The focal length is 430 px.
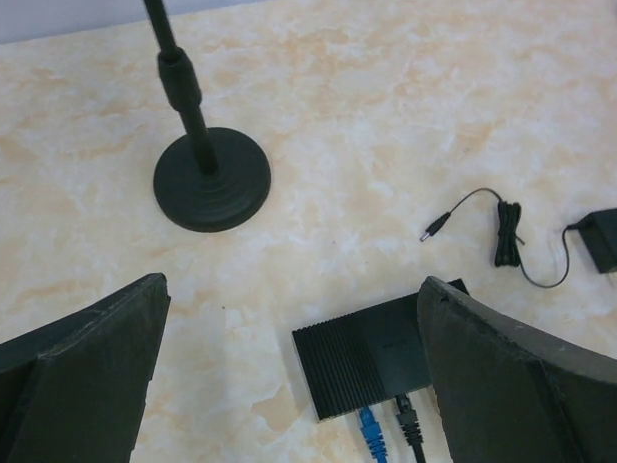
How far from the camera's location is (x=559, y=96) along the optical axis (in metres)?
0.46

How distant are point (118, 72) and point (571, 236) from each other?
486mm

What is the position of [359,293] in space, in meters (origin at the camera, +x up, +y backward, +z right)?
(-0.052, -0.362, 0.042)

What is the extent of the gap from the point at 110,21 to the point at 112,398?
1.744 ft

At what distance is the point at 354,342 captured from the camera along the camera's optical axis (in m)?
0.32

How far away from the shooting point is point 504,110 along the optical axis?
450mm

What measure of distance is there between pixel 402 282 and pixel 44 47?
0.48 metres

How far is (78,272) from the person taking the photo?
1.204 feet

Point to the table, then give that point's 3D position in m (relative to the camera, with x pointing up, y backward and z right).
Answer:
(57, 171), at (0.059, -0.412, -0.248)

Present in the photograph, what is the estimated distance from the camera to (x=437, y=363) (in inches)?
5.06

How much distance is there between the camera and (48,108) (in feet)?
1.47

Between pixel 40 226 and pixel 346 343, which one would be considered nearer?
pixel 346 343

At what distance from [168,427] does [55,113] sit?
1.127 ft

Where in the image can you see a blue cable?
(369,431)

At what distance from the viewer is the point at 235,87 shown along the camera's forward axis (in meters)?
0.46

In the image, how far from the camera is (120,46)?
1.603 ft

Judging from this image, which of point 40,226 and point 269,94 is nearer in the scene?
point 40,226

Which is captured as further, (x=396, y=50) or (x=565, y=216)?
(x=396, y=50)

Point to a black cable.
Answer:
(405, 416)

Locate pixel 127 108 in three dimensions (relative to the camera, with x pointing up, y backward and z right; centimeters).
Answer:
(13.1, -44.8, -19.3)
